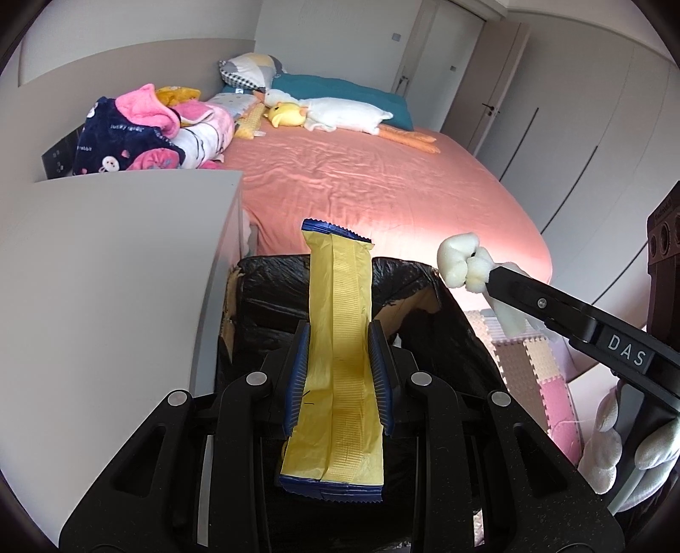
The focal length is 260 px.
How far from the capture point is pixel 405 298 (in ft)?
1.47

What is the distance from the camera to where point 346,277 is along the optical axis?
13.0 cm

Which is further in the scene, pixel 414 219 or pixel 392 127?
pixel 392 127

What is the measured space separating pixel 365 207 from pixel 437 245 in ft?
0.93

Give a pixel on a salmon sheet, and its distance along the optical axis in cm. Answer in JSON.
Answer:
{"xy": [374, 179], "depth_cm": 101.9}

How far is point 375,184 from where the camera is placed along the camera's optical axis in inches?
39.11

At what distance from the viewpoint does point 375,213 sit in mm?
862

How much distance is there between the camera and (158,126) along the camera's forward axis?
0.38 meters

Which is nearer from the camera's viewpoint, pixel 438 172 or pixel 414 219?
pixel 414 219

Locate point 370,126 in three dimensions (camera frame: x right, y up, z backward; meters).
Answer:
(0.168, 0.851, -1.373)

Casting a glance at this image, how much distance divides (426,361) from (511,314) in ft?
1.06

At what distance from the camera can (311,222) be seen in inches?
6.12

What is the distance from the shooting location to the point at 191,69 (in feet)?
2.68

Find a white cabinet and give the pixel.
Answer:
(106,277)

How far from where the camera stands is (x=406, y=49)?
205.7 cm

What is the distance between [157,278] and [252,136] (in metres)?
1.08

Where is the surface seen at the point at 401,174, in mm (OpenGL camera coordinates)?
(269, 435, -1112)

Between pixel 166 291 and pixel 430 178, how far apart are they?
1.24m

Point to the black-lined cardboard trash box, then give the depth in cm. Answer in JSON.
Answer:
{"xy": [429, 298], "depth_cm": 41.7}

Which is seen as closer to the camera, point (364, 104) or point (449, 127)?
point (364, 104)
